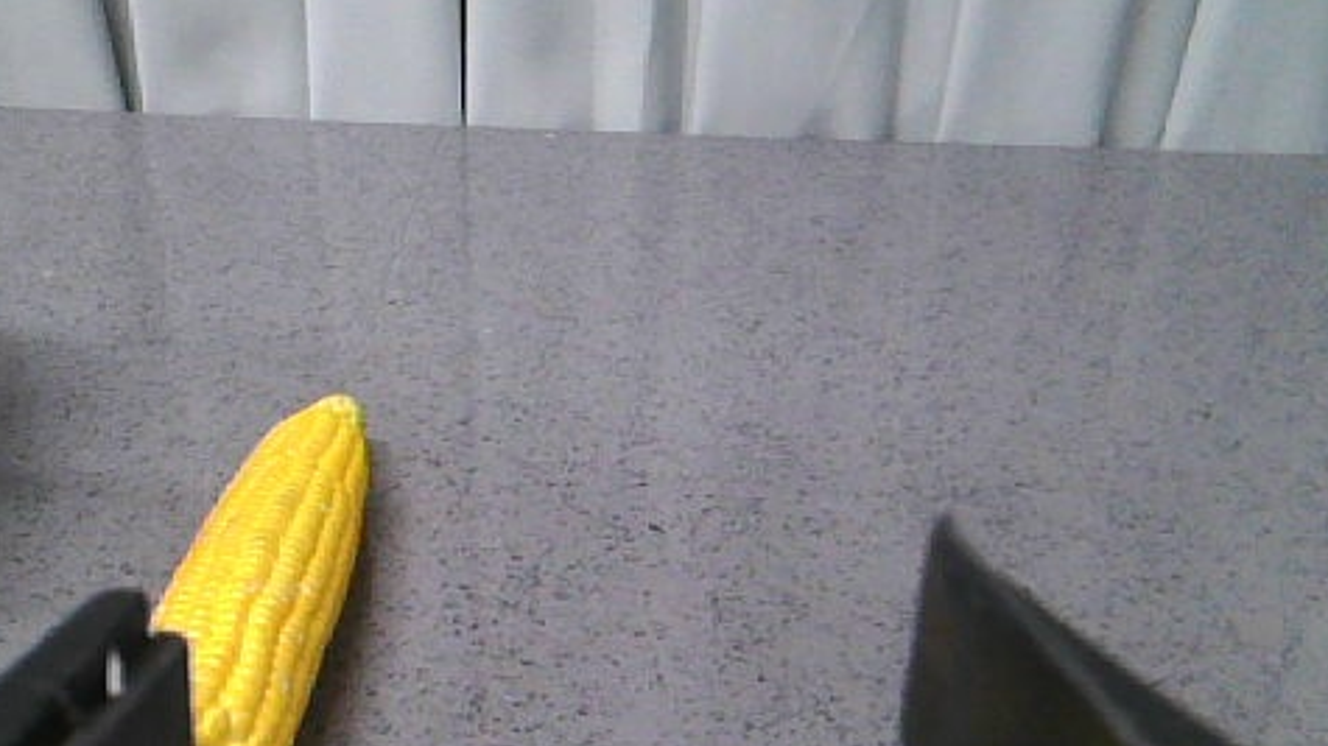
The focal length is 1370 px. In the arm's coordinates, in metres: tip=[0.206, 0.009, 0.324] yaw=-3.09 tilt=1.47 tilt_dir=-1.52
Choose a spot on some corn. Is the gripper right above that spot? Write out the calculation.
Corn: at (258, 585)
Spot straight below the gripper: below the picture
Offset right in the picture ≈ -0.079 m
Offset up in the picture ≈ 0.208 m
Picture right, in the arm's axes = (cos(yaw), sin(yaw)) = (cos(-3.09), sin(-3.09)) = (-0.999, -0.052)
Picture up, in the arm's axes = (-sin(yaw), cos(yaw)) = (0.052, -0.999)
Move = offset right · picture right + offset up · picture up = -0.079 · (-0.999, -0.052) + 0.208 · (0.052, -0.999) = (0.090, -0.204) m
Target = tip + move = (0.206, 0.009) + (0.090, -0.204) = (0.296, -0.195) m
Length of the move = √(0.090² + (-0.204)²) = 0.223 m
Lined up (within 0.02 m)? 0.223 ≥ 0.02, so no
